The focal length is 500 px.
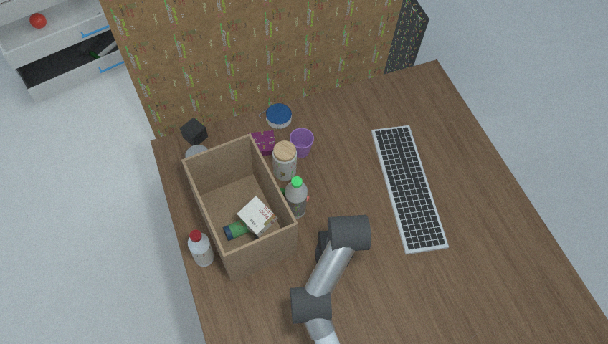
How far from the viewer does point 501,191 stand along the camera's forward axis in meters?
1.56

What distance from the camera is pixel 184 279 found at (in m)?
2.12

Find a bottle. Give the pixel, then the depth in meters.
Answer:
(297,196), 1.373 meters

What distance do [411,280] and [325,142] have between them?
51.6cm

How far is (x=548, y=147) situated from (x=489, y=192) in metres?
1.17

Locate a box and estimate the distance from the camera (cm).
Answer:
(264, 141), 158.6 cm

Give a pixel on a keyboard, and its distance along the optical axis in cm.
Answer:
(409,190), 153.1 cm

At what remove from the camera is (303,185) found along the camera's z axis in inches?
54.30

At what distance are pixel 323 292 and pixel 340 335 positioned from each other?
30.5 centimetres

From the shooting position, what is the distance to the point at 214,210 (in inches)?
58.72

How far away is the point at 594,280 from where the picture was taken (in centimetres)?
217.9

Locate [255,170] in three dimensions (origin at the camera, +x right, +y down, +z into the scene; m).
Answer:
(-0.145, -0.003, 1.492)

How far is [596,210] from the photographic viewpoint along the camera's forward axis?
7.702 ft

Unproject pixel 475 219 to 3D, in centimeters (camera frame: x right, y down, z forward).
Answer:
(52.2, 14.5, 151.1)

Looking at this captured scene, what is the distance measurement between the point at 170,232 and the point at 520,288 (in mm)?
1456

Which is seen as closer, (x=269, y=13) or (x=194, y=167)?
(x=194, y=167)

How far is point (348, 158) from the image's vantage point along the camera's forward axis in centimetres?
160.1

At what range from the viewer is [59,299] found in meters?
2.06

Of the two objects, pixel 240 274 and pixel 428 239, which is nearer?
pixel 240 274

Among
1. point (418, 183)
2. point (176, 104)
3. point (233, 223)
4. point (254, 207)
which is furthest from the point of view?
point (176, 104)
